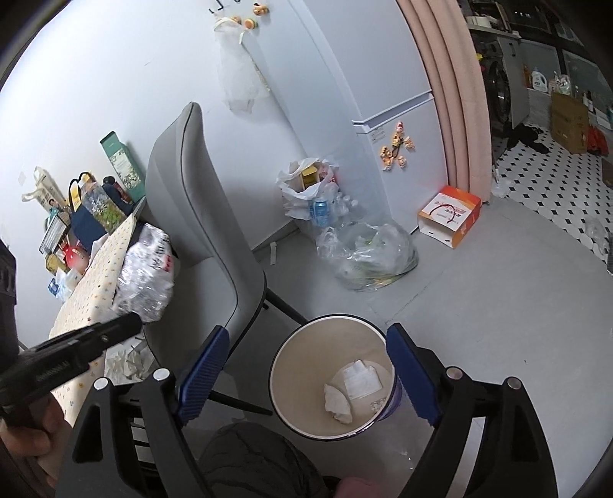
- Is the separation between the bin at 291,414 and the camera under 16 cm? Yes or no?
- No.
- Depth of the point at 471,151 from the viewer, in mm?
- ~737 mm.
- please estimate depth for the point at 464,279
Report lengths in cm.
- ~76.1 cm.
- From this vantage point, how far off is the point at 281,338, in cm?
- ~95.7 cm.
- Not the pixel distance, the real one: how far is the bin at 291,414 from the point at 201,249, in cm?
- ~60.4 cm.
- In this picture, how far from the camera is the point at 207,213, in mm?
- ~433 mm.
